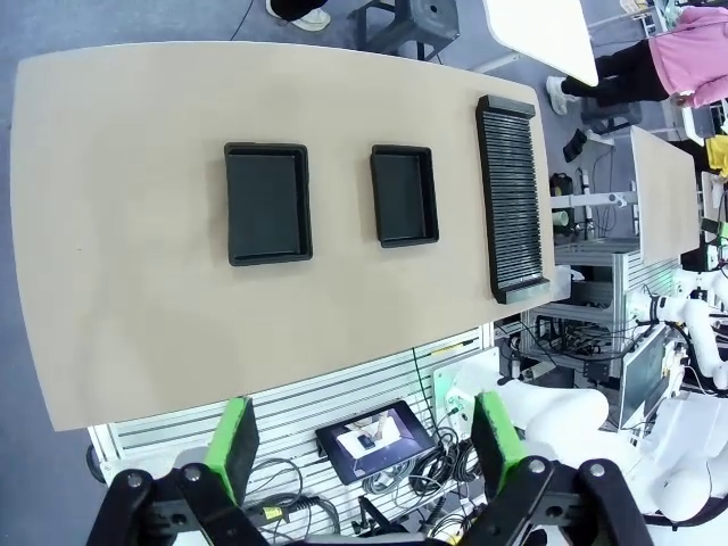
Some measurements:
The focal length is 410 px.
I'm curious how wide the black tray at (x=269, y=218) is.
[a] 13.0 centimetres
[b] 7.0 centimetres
[a]
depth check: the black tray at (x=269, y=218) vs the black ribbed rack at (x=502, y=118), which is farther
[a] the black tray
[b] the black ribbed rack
[b]
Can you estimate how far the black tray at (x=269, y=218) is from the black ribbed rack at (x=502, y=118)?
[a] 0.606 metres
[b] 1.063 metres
[a]
